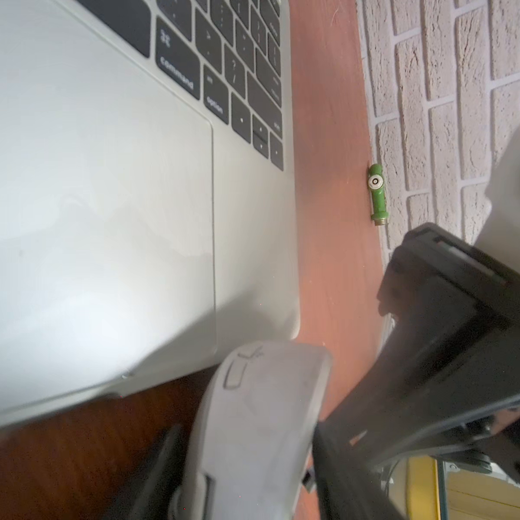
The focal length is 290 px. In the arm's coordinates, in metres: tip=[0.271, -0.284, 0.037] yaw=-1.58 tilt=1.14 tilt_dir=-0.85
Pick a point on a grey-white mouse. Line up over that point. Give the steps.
Grey-white mouse: pixel (259, 427)
Spot straight below the gripper: (194, 421)
Error right in the image ≈ -0.014 m, after correcting for the viewing angle (in raw pixels, the point is right of the landing spot)
Error up in the image ≈ 0.007 m, after correcting for the viewing angle (in raw pixels, the point is below the landing spot)
Image right, in the arm's axes = (cos(yaw), sin(yaw)) = (cos(-1.58), sin(-1.58)) = (-0.009, -1.000)
Image up, in the arm's axes = (-sin(yaw), cos(yaw)) = (1.000, -0.009)
Move = error right × image right + error up × image up = -0.014 × (-0.009, -1.000) + 0.007 × (1.000, -0.009) = (0.007, 0.014) m
New position = tip + move = (0.271, -0.284) + (0.007, 0.014) = (0.278, -0.270) m
Distance to move = √(0.007² + 0.014²) = 0.016 m
Lined up before the move (within 0.02 m)? 0.016 < 0.02, so yes
